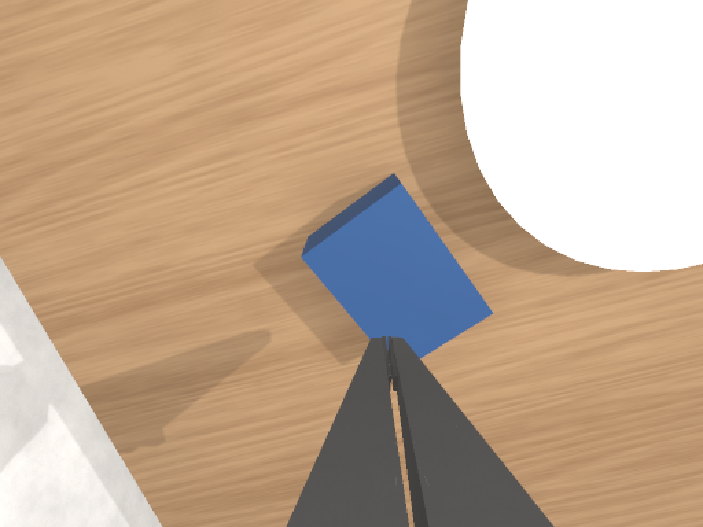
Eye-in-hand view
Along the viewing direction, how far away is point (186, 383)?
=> Maybe 8.9 inches.
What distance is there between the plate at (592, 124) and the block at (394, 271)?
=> Just about 4.1 inches.
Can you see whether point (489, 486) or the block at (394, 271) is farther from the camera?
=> The block at (394, 271), by depth.
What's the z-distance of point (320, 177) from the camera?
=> It's about 7.4 inches away.
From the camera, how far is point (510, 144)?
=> 6.7 inches, roughly.
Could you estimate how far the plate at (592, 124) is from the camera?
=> 7.0 inches from the camera.
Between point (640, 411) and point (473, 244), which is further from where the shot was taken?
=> Point (640, 411) sits farther back.
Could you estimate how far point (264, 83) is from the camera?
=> 6.9 inches.
